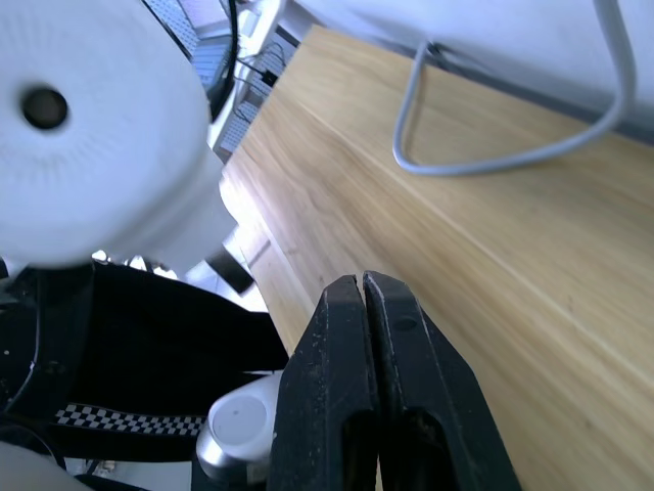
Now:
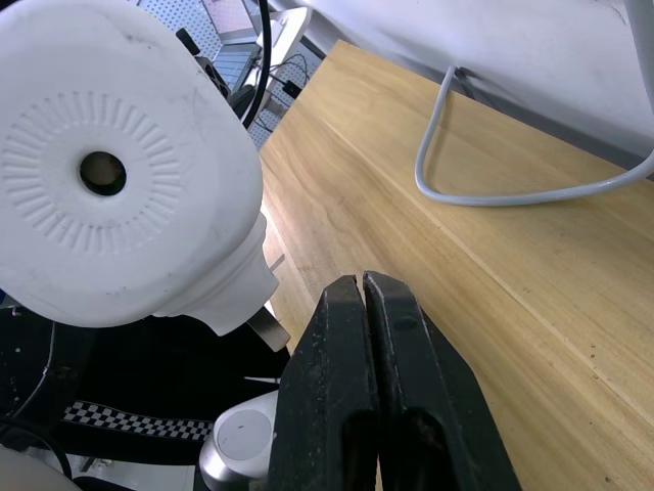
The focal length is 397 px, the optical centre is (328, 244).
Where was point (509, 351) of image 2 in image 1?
[491, 311]
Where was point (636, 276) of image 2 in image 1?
[608, 228]
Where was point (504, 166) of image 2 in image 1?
[479, 134]
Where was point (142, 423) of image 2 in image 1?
[138, 422]
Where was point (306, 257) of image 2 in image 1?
[291, 241]
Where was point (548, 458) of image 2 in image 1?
[532, 410]
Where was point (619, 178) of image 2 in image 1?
[586, 134]
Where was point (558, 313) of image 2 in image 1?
[536, 270]
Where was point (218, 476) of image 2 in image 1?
[215, 462]
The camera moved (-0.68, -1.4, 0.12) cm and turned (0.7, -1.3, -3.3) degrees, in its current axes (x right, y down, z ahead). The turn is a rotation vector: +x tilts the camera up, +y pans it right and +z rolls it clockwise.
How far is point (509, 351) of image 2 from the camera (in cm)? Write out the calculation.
In image 1: (491, 311)
Lens distortion: small
With the camera's turn undone = (491, 311) rotated by (-0.7, 1.3, 3.3) degrees = (498, 326)
Shift in y = 326 - 351 = -25 px
Pixels from centre = 326 - 244 = 82 px
Depth = (focal length * move down - pixels from centre * move ahead) / shift = (397 * (-1.4) - 82 * 0.12) / (-25) = (-555.8 - 9.84) / (-25) = -565.64 / (-25) = 22.6 cm
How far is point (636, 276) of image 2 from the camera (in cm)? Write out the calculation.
In image 1: (608, 228)
Lens distortion: small
With the camera's turn undone = (608, 228) rotated by (-0.7, 1.3, 3.3) degrees = (622, 249)
Shift in y = 249 - 276 = -27 px
Pixels from centre = 249 - 244 = 5 px
Depth = (focal length * move down - pixels from centre * move ahead) / shift = (397 * (-1.4) - 5 * 0.12) / (-27) = (-555.8 - 0.6) / (-27) = -556.4 / (-27) = 20.6 cm
